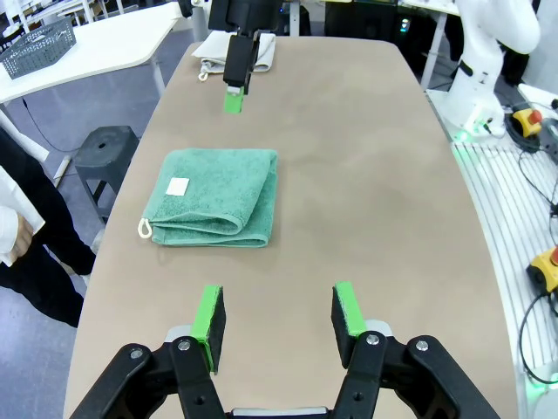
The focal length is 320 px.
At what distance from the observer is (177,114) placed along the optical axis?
1.991ft

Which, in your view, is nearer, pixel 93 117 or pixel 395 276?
pixel 395 276

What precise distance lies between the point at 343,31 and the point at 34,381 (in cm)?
257.7

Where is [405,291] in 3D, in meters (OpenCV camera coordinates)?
(0.167, 0.101, 0.384)

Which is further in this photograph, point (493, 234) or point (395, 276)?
point (493, 234)

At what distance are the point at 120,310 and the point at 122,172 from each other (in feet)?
3.46

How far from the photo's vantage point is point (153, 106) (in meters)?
2.12

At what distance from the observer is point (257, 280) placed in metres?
0.40

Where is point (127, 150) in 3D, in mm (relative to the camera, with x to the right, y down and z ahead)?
(-671, -287, 1279)

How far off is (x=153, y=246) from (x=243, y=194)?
152 millimetres

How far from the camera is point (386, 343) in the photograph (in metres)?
0.10

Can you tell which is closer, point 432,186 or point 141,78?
point 432,186

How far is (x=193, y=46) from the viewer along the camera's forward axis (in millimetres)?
802

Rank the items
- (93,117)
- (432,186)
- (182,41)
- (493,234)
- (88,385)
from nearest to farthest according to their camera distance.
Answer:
(88,385), (432,186), (493,234), (93,117), (182,41)

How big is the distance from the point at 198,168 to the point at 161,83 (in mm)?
901

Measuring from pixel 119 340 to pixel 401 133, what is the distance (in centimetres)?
57.8

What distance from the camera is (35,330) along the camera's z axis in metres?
1.18

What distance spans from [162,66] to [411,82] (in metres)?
2.43

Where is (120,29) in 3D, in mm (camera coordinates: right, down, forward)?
(-625, -736, 990)

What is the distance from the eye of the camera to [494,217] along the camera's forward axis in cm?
61.0

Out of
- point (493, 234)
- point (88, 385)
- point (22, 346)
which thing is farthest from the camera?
point (22, 346)

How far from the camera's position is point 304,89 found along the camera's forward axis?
64.1 cm

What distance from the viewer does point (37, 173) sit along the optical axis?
766 mm
